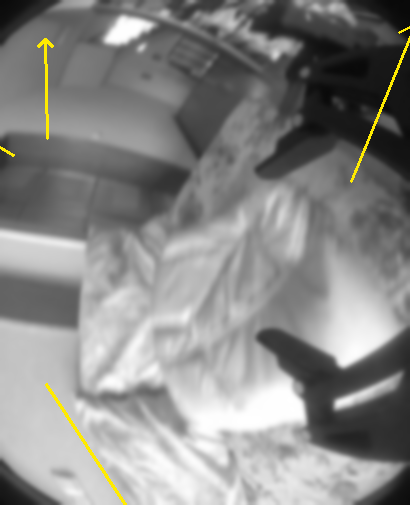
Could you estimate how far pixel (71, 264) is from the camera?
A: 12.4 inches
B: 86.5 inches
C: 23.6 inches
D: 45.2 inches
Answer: C
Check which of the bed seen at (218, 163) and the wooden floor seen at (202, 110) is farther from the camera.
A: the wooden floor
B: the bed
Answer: A
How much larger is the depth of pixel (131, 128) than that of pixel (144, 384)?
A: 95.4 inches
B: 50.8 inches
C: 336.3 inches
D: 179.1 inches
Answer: B
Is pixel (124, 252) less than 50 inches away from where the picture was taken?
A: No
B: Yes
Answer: B
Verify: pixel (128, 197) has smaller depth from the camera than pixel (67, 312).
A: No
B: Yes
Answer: A
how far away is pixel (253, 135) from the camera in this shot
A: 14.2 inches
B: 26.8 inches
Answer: A
